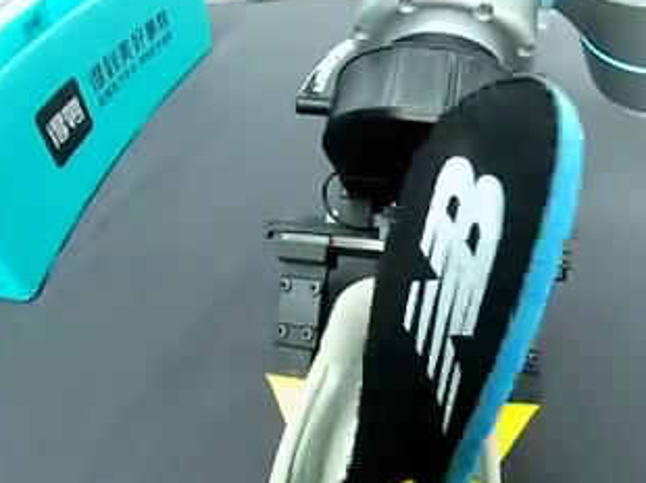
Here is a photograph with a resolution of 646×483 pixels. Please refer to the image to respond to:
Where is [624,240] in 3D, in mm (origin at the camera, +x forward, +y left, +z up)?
(271, -219, 8)

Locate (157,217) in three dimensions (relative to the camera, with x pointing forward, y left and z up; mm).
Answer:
(338, 134, 23)

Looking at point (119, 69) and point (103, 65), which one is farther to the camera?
point (119, 69)

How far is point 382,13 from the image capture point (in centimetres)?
18.8

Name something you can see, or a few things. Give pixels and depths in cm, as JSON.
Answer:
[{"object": "insole", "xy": [459, 286], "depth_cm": 8.9}]

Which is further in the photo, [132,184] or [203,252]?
[132,184]

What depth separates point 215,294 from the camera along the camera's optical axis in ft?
0.922

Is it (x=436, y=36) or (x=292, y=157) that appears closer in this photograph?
(x=436, y=36)

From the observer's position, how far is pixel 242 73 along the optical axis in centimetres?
47.9

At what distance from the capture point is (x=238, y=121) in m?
0.410

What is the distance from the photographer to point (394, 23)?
0.613 feet

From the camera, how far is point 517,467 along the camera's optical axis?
185mm

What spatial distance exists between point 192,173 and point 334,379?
10.70 inches

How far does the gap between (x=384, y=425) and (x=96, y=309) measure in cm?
25.7

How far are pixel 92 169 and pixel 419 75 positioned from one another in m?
0.349

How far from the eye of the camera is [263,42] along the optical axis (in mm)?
535

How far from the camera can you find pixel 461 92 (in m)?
0.117

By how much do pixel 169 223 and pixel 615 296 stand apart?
327 millimetres
